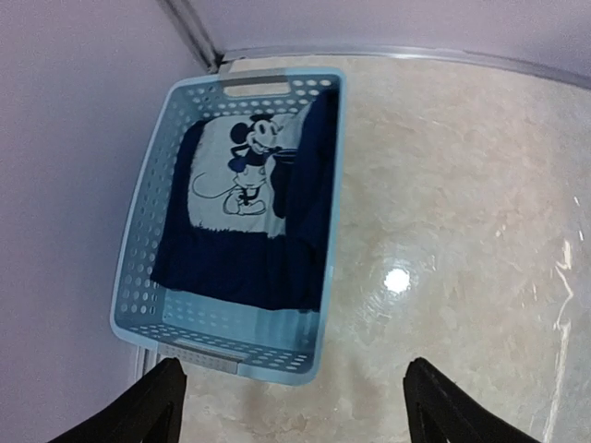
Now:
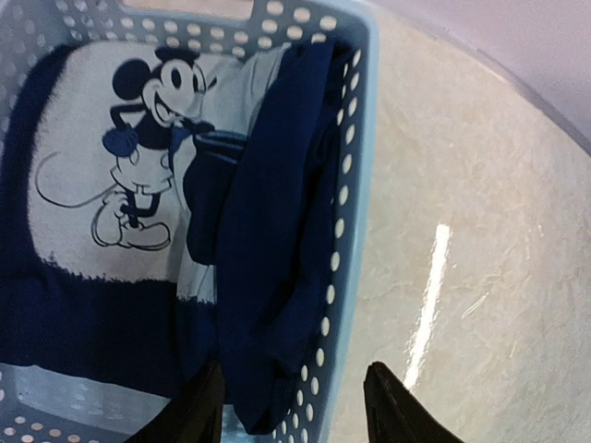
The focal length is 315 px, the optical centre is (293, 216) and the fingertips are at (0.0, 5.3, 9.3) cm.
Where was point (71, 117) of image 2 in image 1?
[210, 155]
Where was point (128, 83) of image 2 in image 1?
[238, 135]
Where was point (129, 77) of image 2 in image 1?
[238, 132]
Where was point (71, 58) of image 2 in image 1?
[206, 126]
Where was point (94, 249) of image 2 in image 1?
[224, 217]
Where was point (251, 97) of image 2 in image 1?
[299, 130]
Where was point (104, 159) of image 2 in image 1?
[229, 173]
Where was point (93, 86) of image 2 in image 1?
[220, 139]
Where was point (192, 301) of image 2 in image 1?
[276, 237]
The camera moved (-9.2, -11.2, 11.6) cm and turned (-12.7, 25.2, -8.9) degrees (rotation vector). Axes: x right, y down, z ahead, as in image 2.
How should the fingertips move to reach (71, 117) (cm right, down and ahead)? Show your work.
Match in image 1: (210, 155)
Lens distortion: too large to triangulate
Depth by eye ≈ 15.2 cm
Right of the camera ≈ -13.5 cm
Down from the camera ≈ -6.0 cm
Offset = (right, down, depth) - fingertips = (-13.5, -6.0, 15.2) - (0.0, 5.3, 9.3) = (-13.5, -11.3, 5.9) cm
Between the fingers? no
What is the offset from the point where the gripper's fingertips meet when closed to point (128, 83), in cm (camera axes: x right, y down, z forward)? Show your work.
Match in image 1: (238, 135)
Lens distortion: too large to triangulate
Depth by eye ≈ 16.2 cm
Right of the camera ≈ -10.0 cm
Down from the camera ≈ -8.1 cm
Offset = (right, down, depth) - fingertips = (-10.0, -8.1, 16.2) - (0.0, 5.3, 9.3) = (-10.0, -13.4, 6.9) cm
Between the fingers? no
